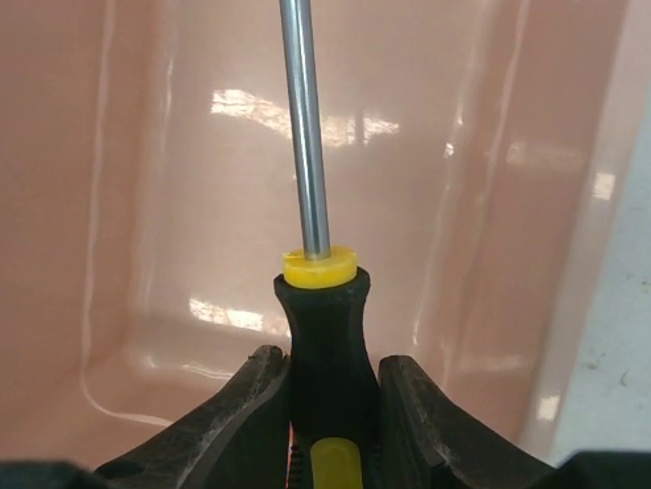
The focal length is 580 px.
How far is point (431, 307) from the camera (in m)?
0.311
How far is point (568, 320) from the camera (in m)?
0.166
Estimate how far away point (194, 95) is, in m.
0.294
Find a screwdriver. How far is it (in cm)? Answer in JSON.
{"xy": [321, 284], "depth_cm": 12.5}
